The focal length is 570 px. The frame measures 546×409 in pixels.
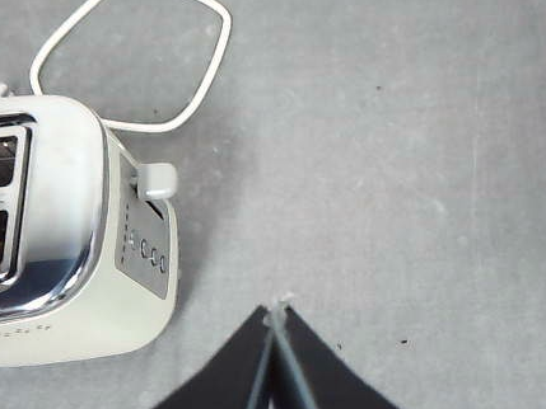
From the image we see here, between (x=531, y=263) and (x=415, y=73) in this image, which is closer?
(x=531, y=263)

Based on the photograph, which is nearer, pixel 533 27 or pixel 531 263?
pixel 531 263

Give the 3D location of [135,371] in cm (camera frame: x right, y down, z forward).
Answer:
(-11.6, 14.2, 48.9)

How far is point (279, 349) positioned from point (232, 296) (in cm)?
39.7

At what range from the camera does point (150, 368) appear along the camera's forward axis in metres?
0.488

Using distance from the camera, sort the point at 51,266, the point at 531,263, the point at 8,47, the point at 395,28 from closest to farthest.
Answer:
the point at 51,266, the point at 531,263, the point at 395,28, the point at 8,47

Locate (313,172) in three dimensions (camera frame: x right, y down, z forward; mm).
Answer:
(38, -30, 536)

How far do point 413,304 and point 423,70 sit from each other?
232mm

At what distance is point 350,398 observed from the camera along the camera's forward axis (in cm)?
8.8

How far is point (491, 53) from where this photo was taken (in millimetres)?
555

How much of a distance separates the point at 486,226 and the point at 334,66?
0.217 meters

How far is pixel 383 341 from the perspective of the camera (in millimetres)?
471

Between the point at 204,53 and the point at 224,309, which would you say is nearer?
the point at 224,309

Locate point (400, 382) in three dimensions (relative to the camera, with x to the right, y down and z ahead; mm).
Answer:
(102, 143, 457)

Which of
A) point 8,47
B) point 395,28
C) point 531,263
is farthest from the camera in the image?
point 8,47

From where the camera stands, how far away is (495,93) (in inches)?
21.23

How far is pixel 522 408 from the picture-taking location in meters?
0.439

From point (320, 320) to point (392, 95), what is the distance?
0.750ft

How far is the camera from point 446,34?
0.570 m

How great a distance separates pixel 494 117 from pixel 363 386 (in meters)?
0.489

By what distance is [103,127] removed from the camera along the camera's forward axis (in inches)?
14.92

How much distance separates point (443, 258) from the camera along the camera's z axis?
48.9 cm

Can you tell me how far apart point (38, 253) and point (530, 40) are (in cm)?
48.0
